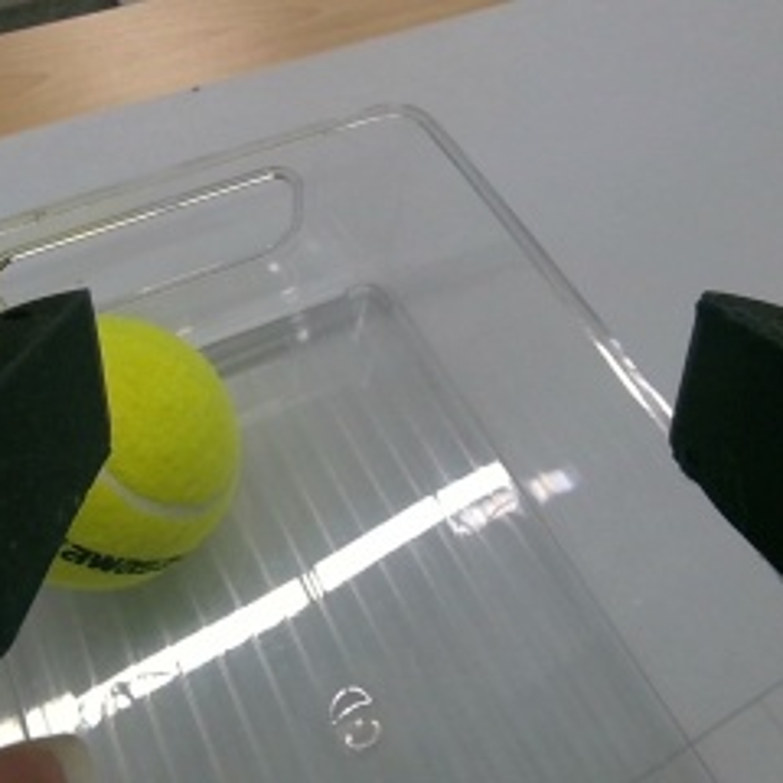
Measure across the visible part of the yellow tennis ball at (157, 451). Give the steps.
True span ~ 5.7 cm
Endpoints: (132, 582), (179, 342)
Span in pixels = sqrt((179 - 132)**2 + (582 - 342)**2) = 245 px
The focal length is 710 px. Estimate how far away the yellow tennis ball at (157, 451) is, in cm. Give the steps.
Distance from the camera = focal length * true span / span in pixels = 710 * 5.7 / 245 = 16.5 cm
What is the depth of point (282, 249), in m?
0.260
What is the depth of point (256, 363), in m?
0.232
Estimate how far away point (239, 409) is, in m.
0.223
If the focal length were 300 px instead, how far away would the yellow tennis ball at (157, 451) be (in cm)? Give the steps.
Distance from the camera = focal length * true span / span in pixels = 300 * 5.7 / 245 = 7.0 cm
